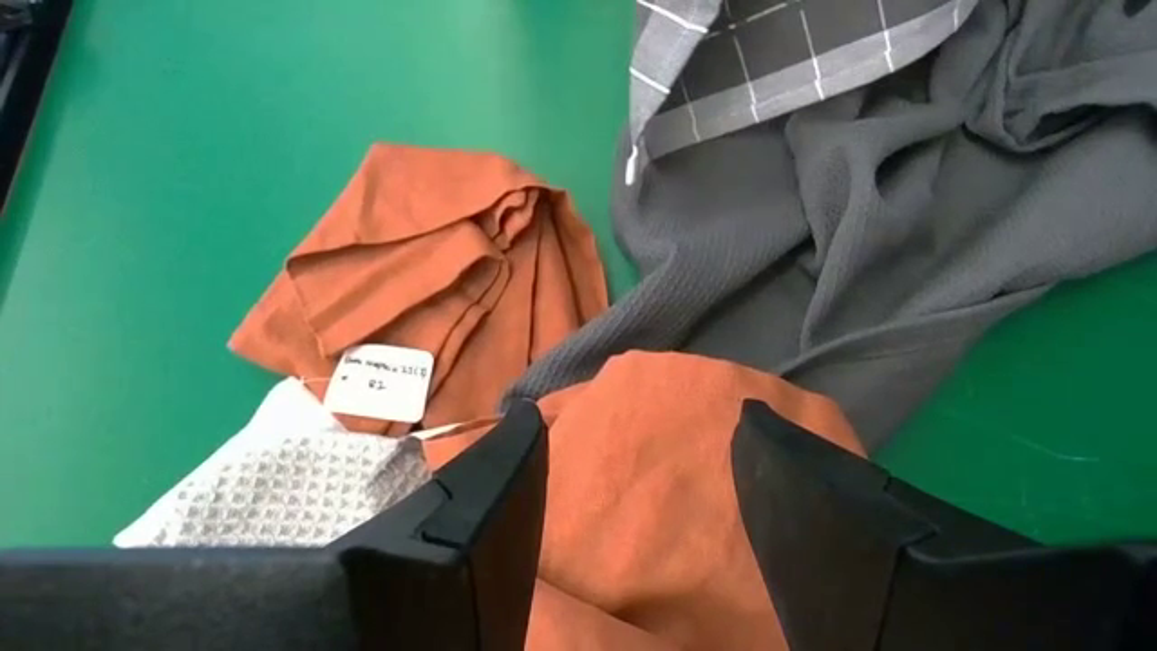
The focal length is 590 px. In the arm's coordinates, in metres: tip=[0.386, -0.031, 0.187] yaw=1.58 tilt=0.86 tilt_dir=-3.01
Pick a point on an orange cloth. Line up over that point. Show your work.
Orange cloth: at (633, 471)
Spot straight below the gripper: (656, 523)
Offset right in the picture: about -0.007 m
Offset up in the picture: about 0.016 m
Picture right, in the arm's axes = (cos(yaw), sin(yaw)) = (cos(1.58), sin(1.58)) = (-0.009, 1.000)
Picture up, in the arm's axes = (-sin(yaw), cos(yaw)) = (-1.000, -0.009)
Move = offset right * picture right + offset up * picture up = -0.007 * (-0.009, 1.000) + 0.016 * (-1.000, -0.009) = (-0.016, -0.007) m
Target = tip + move = (0.386, -0.031) + (-0.016, -0.007) = (0.370, -0.038) m
Length of the move = sqrt((-0.016)^2 + (-0.007)^2) = 0.017 m
Already lined up (within 0.02 m)? 0.017 < 0.02, so yes
